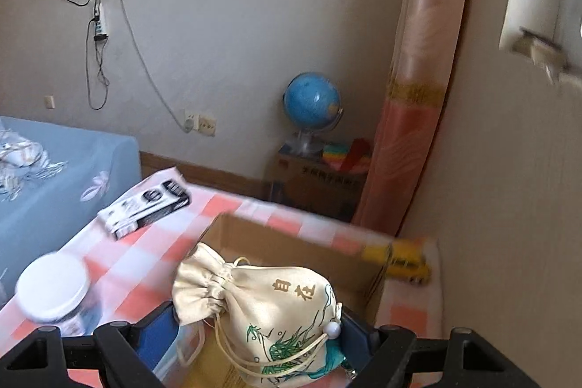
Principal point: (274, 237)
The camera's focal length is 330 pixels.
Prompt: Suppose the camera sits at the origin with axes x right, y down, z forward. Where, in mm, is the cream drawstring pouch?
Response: (7, 34, 129)

